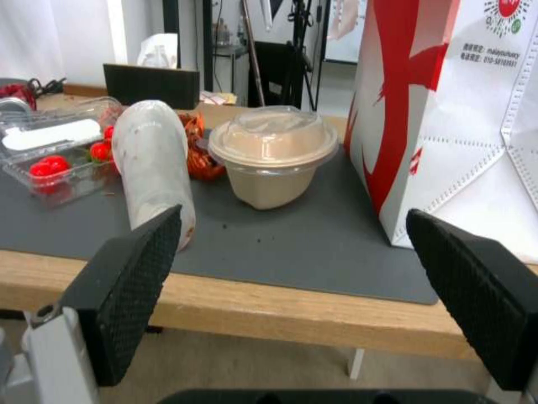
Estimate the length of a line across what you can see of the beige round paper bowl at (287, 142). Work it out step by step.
Physical span ≈ 14.3 cm
Opposite edges: (230, 179), (323, 121)
Apparent span = √((323 − 230)² + (179 − 121)²) = 110 px
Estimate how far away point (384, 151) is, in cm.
32.7
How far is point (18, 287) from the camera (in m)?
0.234
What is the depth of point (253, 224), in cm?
32.9
